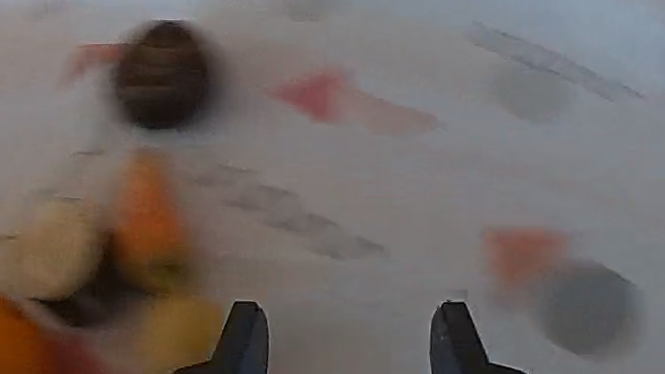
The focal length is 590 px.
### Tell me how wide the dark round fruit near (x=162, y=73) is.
Roughly 1.6 inches.

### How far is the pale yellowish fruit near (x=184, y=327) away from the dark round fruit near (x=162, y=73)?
Roughly 3.9 inches.

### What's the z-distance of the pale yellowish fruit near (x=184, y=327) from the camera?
Roughly 5.6 inches.

